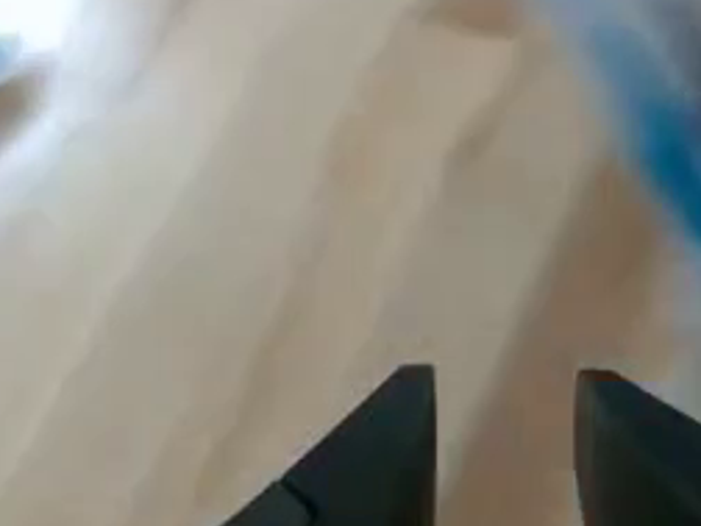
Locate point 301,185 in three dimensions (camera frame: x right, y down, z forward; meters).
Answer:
(-0.016, -0.027, 0.319)

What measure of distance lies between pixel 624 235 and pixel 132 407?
170 mm

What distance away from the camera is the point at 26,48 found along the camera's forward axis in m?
0.393

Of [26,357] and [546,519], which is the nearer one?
[546,519]

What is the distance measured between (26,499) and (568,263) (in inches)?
7.57

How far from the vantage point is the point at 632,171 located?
279mm

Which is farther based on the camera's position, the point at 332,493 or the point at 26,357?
the point at 26,357

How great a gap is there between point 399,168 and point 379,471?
0.237 meters

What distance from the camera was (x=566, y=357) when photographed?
10.34 inches

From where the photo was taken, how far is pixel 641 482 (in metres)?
0.079

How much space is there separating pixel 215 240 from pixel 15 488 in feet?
0.346

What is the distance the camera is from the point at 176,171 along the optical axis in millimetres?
340

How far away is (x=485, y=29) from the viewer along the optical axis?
1.049 ft

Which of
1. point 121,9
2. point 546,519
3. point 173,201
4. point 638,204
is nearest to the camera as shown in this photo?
point 546,519

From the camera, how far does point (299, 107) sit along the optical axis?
13.14 inches

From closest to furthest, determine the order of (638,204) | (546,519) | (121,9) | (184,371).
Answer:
1. (546,519)
2. (638,204)
3. (184,371)
4. (121,9)

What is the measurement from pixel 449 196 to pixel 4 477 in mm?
176

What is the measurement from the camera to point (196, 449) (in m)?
0.292

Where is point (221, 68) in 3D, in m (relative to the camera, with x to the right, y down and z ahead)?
(-0.049, -0.075, 0.354)

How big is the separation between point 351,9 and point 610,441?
0.926 ft

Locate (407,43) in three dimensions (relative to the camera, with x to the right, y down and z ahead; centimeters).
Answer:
(2.1, -8.0, 32.9)

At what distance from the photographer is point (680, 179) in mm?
167

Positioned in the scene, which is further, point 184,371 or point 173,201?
point 173,201
